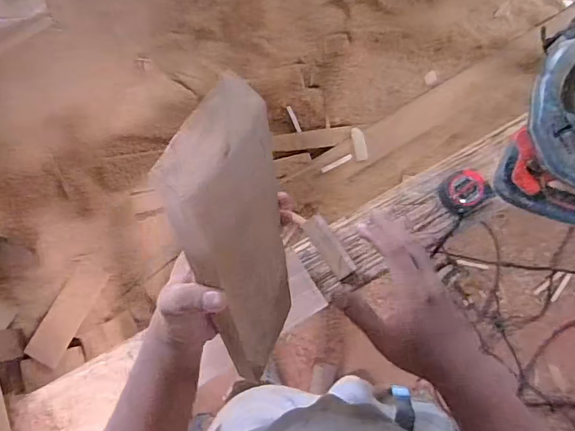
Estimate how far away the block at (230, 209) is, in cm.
41.4
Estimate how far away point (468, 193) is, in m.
0.714
